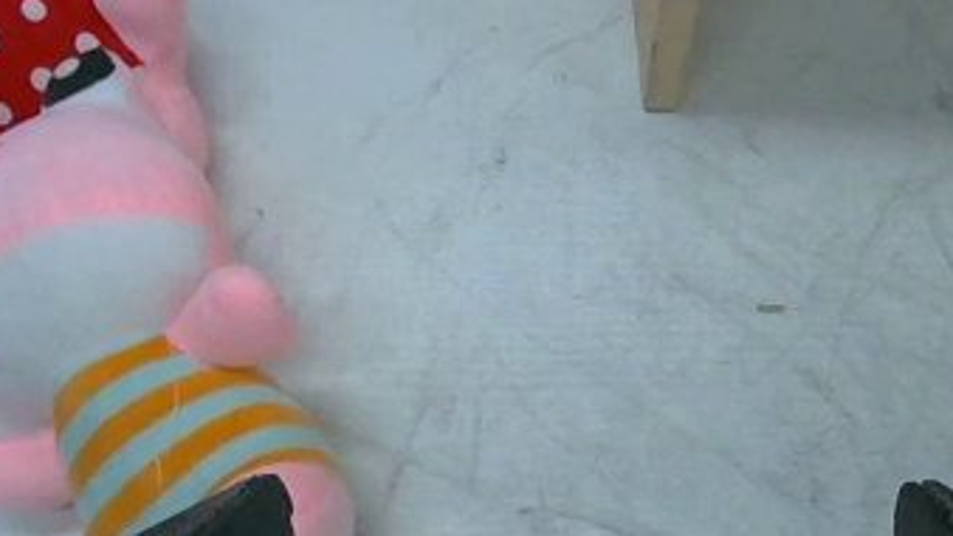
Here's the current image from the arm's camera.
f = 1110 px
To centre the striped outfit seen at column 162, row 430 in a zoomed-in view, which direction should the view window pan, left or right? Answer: left
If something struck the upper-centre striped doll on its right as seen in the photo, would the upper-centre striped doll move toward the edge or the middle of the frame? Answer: the edge
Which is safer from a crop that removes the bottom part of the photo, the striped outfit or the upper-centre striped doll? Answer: the upper-centre striped doll
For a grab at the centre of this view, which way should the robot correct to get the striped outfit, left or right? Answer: left
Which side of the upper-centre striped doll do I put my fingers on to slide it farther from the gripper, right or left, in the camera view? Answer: right
